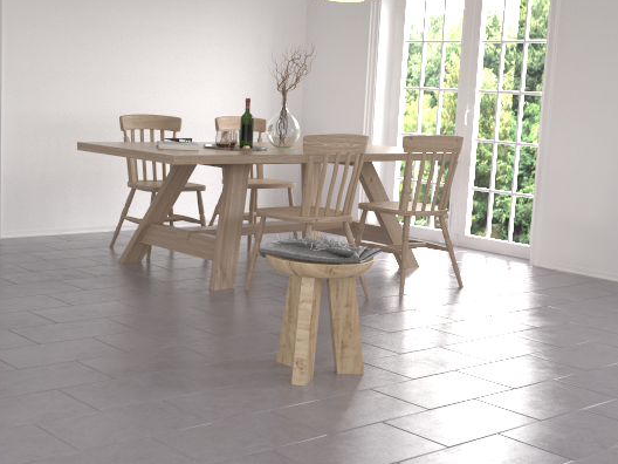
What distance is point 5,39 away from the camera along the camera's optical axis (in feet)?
22.8

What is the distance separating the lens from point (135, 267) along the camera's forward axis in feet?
20.6

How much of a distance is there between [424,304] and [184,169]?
175 centimetres

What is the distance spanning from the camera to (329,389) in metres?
3.95

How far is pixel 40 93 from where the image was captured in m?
7.19

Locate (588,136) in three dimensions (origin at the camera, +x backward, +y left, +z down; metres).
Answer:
(-6.82, -1.81, -0.62)

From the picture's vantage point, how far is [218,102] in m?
8.24

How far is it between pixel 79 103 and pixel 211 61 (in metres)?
1.22

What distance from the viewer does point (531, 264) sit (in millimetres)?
7226

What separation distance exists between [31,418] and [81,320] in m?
1.45

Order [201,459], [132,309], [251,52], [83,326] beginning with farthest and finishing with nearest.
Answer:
[251,52], [132,309], [83,326], [201,459]

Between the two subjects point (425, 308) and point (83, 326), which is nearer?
point (83, 326)

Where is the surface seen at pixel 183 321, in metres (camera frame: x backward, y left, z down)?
(-4.93, 0.60, 0.43)

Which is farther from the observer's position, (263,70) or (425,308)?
(263,70)

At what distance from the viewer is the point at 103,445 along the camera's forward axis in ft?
10.5

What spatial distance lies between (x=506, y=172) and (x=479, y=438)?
4.32 metres

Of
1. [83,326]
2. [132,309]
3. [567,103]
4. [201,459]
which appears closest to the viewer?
[201,459]

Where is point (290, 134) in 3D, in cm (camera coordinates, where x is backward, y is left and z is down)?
(-644, 11, -61)

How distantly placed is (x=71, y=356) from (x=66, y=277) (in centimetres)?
174

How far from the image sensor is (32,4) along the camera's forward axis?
7.06m

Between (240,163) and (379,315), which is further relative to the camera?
(240,163)

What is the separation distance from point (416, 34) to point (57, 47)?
9.05 feet

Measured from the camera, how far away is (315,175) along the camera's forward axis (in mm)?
7161
